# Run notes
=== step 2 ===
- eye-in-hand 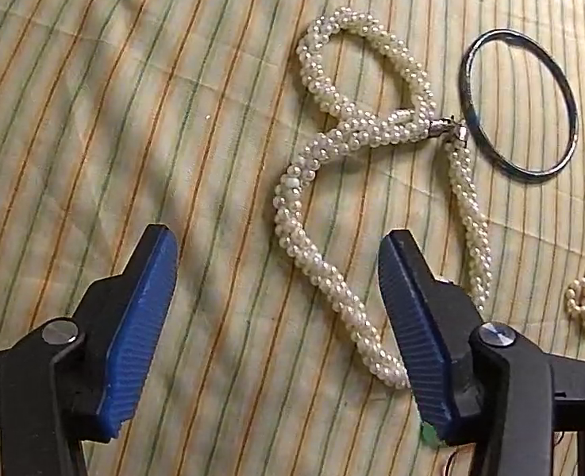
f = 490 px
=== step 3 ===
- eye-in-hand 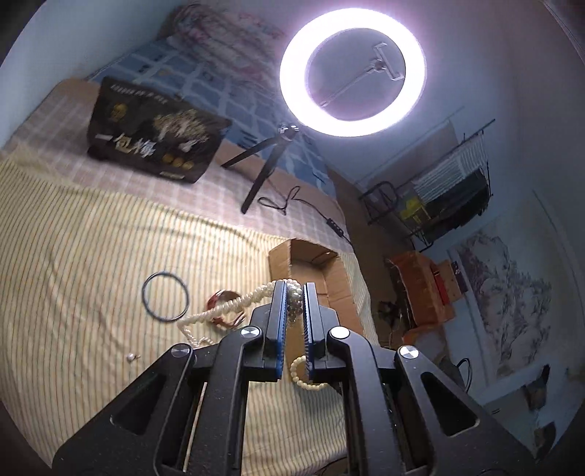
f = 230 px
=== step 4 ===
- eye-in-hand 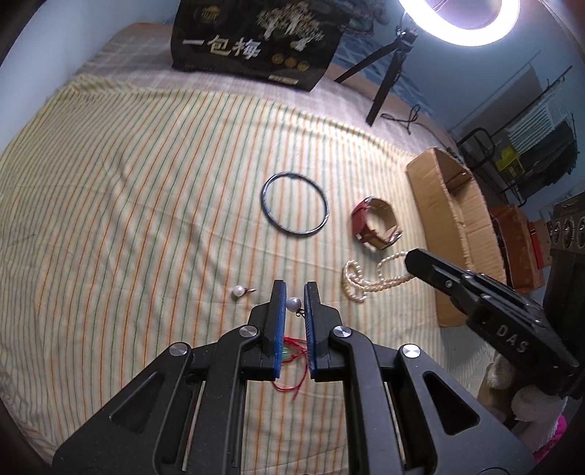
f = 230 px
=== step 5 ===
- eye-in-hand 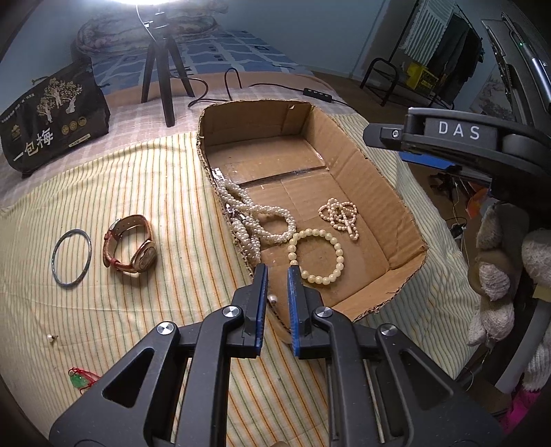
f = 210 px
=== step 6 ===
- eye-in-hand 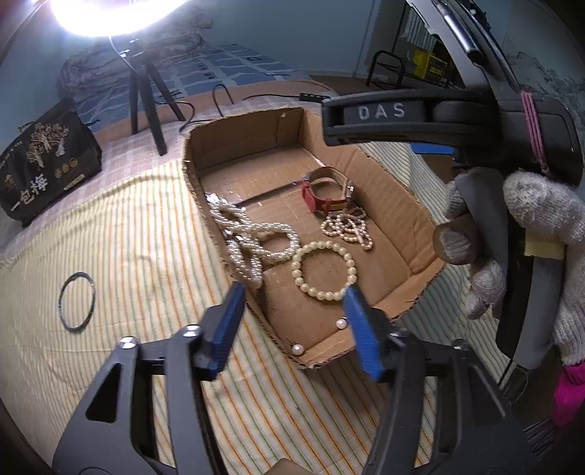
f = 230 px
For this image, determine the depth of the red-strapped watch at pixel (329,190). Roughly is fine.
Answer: 27 cm
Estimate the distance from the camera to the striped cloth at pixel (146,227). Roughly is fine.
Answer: 22 cm
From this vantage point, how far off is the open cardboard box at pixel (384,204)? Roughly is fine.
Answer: 23 cm
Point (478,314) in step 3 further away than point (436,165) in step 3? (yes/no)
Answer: Yes
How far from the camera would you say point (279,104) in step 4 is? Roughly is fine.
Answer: 27 cm
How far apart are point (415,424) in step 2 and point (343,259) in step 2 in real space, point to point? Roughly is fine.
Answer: 7 cm
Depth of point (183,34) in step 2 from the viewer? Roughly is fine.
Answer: 15 cm
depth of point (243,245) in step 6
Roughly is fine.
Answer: 20 cm
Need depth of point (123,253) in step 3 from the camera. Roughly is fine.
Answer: 25 cm
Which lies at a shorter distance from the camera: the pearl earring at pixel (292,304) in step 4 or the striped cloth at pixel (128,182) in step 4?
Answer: The pearl earring
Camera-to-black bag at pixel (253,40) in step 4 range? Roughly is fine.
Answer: 23 cm
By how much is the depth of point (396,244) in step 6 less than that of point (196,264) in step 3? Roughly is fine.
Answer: 10 cm
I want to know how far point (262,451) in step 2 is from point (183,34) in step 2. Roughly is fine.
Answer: 14 cm
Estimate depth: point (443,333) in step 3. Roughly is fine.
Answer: 245 cm
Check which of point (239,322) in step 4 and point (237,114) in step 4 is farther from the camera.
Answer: Point (237,114) in step 4
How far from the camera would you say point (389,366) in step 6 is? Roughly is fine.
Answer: 6 cm
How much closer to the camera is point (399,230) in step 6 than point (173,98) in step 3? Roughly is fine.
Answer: 3 cm
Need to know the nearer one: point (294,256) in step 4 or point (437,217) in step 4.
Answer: Point (294,256) in step 4
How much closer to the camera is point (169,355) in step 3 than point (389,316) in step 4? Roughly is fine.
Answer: 15 cm
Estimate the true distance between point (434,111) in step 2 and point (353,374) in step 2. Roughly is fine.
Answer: 10 cm
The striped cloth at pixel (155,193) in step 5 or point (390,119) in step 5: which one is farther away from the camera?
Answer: Point (390,119) in step 5
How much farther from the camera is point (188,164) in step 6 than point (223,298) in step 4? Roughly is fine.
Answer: 4 cm
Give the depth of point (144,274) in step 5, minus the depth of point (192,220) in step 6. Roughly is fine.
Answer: -6 cm
